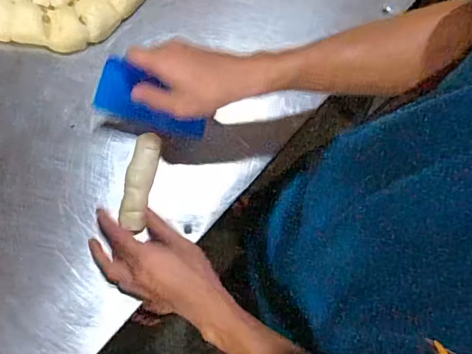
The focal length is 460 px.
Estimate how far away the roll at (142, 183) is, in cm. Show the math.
Edges: (150, 132), (128, 231)
Actual size ≈ 12.4 cm
Size in the image = √((150 − 128)² + (231 − 132)²) = 101 px
Depth = focal length × actual size ÷ size in the image = 460 × 12.4 ÷ 101 = 56.5 cm
